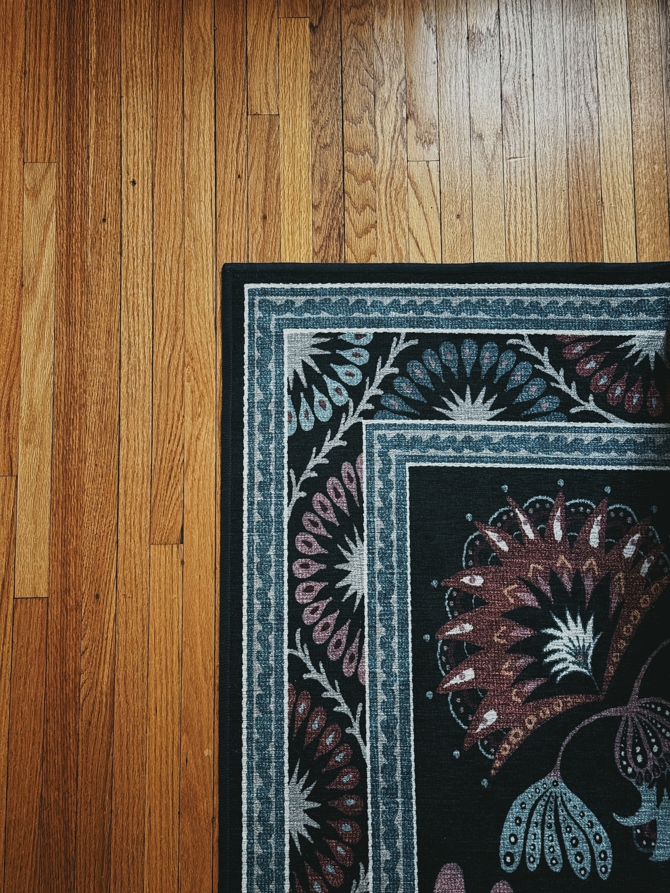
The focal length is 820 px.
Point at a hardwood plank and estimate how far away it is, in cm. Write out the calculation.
Pixel: (36, 382)
Opposite edges: (32, 593), (39, 164)
Span in pixels = √((39 − 32)² + (593 − 164)²) = 429 px
Real span ≈ 77.0 cm
Distance = focal length × real span ÷ span in pixels = 820 × 77.0 ÷ 429 = 147.2 cm
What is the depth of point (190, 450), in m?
1.463
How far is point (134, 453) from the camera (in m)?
1.466
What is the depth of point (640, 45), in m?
1.535
